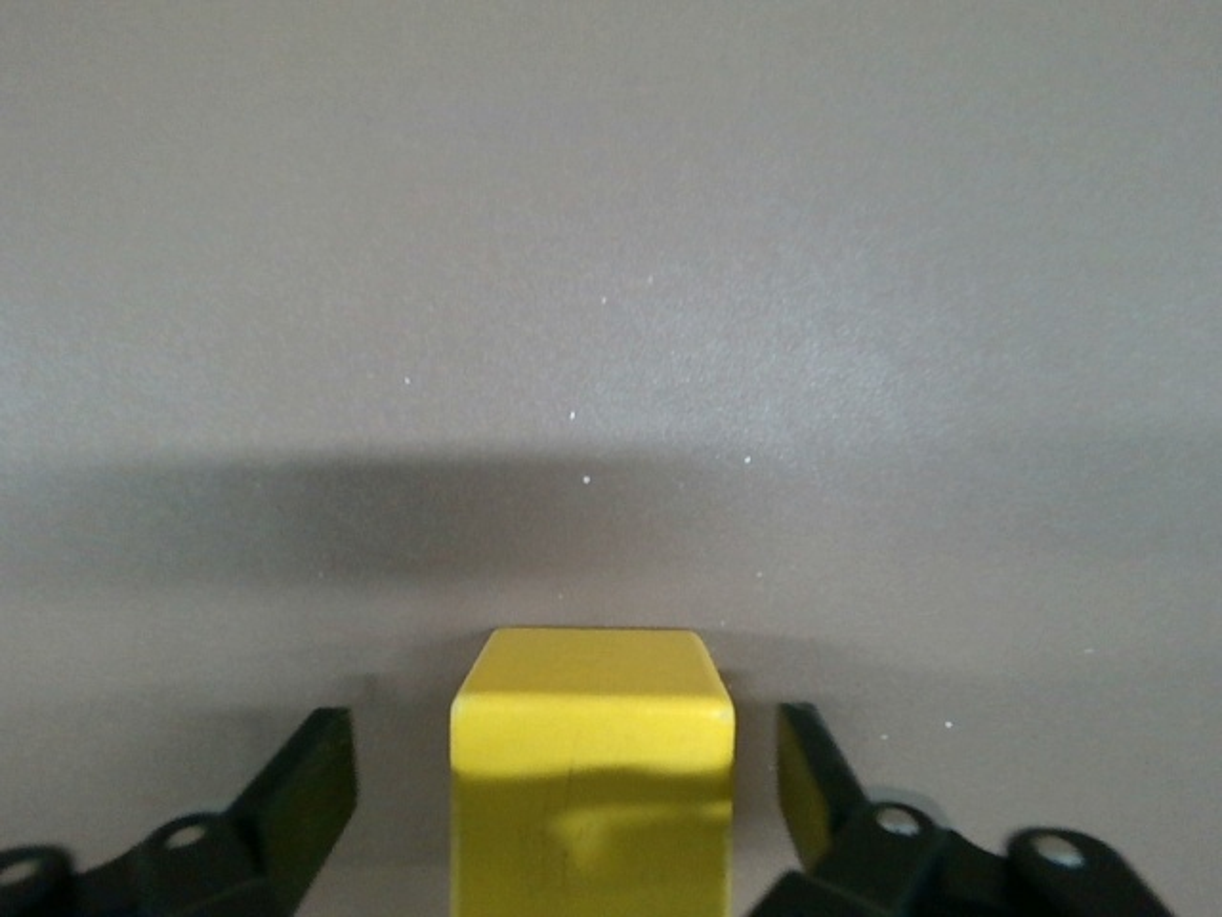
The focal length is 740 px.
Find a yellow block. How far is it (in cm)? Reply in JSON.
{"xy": [592, 736], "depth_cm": 13.2}
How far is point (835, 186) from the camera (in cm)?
17.5
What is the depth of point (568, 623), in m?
0.176
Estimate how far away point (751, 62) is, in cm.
17.4
